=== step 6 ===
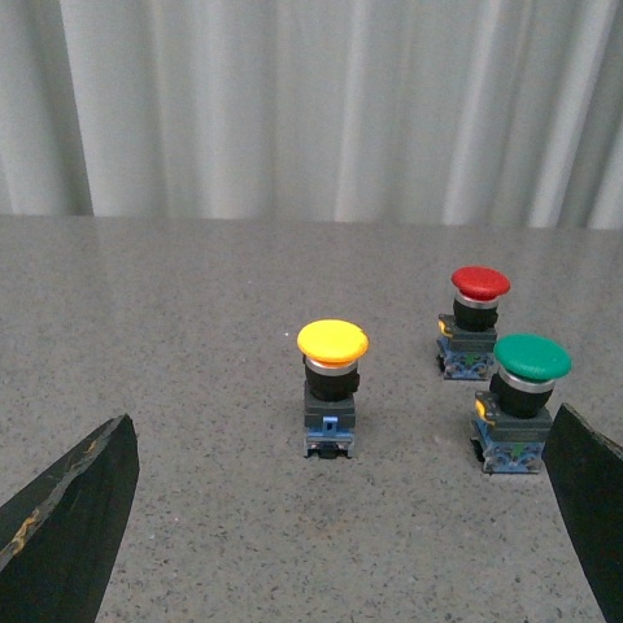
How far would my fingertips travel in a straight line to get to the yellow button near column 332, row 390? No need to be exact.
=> around 18 cm
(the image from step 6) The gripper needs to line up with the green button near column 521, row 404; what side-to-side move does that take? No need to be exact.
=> right: 11 cm
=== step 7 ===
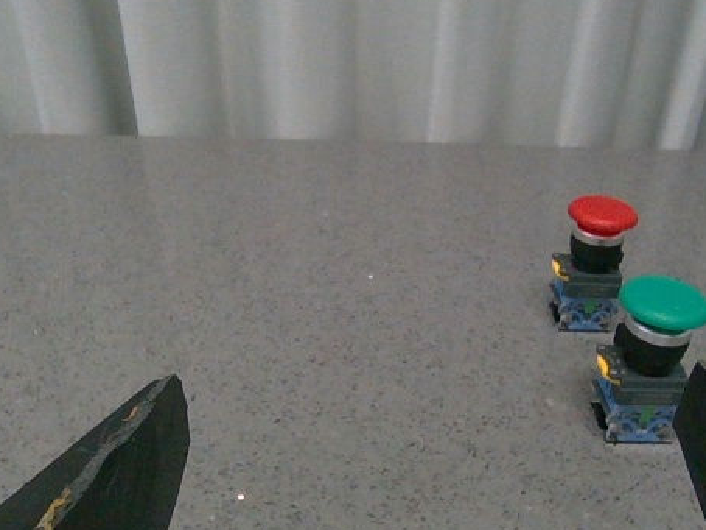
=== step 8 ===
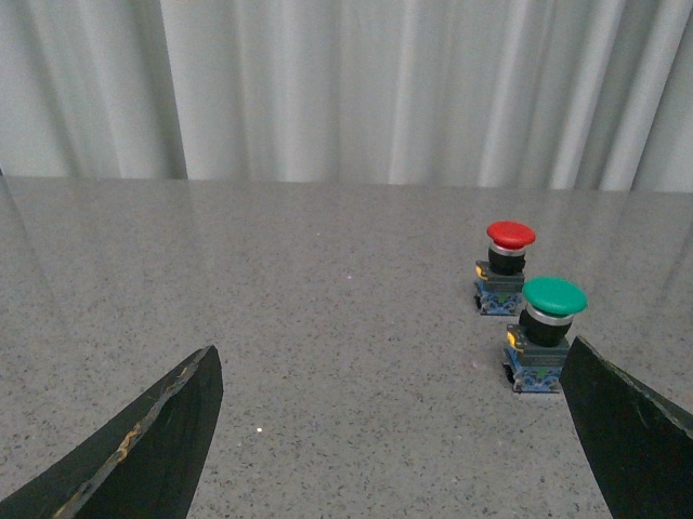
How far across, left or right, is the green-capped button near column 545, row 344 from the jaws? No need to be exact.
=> right: 12 cm
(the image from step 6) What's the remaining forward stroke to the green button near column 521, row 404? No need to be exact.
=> around 14 cm
